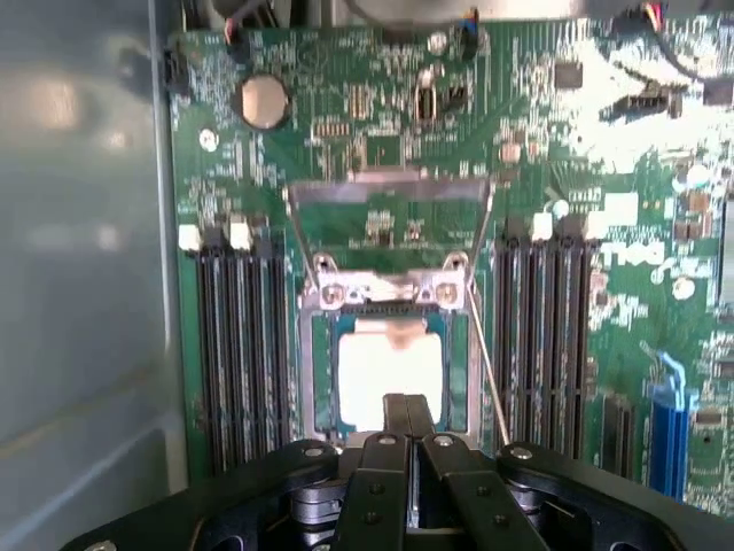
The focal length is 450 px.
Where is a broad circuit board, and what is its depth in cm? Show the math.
Location: (600, 148)
Edge pixels: (179, 265), (725, 265)
Apparent size = 725 - 179 = 546 px
True size ~ 22.5 cm
Depth = focal length * true size / apparent size = 450 * 22.5 / 546 = 18.5 cm
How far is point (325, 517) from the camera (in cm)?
9.9
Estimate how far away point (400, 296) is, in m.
0.18
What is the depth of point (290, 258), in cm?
19.0
